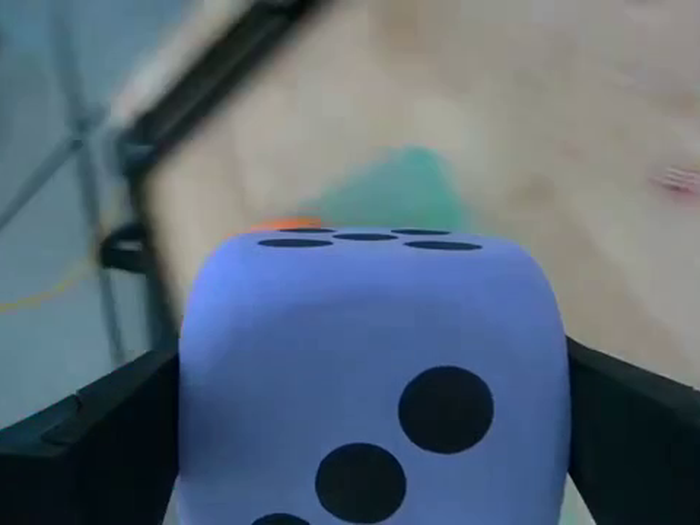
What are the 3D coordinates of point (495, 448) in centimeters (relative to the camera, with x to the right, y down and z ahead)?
(2.6, 3.3, 8.5)

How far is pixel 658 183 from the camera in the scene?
0.937 ft

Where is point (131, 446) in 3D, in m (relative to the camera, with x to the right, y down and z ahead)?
(-0.034, 0.029, 0.071)

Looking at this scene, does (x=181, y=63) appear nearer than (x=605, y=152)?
No

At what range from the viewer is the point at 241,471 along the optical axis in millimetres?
83

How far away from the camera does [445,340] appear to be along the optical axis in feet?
0.28

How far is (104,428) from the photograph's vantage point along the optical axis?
0.212 feet

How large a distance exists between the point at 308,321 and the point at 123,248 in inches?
19.51

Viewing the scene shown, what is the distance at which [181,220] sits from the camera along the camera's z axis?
492mm

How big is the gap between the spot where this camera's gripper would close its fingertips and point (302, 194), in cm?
32.4

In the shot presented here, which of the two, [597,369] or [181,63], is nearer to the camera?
[597,369]

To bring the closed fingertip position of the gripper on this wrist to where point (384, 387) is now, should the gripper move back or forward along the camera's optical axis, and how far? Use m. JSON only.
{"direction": "back", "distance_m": 0.026}

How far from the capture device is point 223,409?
0.271ft

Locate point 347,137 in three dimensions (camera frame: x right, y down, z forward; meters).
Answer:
(-0.002, -0.108, 0.410)

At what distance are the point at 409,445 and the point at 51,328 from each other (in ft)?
7.78

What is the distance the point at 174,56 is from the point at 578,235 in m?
0.48

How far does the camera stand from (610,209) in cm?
29.5

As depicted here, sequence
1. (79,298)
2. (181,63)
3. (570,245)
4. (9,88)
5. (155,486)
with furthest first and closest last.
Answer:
(9,88), (79,298), (181,63), (570,245), (155,486)

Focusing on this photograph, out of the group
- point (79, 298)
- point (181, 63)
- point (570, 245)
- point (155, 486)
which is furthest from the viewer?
point (79, 298)

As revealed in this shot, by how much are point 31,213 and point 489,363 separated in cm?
283.9

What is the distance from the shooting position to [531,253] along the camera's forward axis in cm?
31.2

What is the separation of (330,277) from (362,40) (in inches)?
15.60

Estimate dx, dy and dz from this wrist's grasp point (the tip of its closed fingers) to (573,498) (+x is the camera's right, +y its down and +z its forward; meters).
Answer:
(0.122, 0.113, 0.160)

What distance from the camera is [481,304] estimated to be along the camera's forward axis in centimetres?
8.7

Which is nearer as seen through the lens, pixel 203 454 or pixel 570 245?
pixel 203 454

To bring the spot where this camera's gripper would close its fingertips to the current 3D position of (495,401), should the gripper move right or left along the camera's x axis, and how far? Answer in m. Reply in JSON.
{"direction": "right", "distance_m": 0.022}

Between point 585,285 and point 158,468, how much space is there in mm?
276
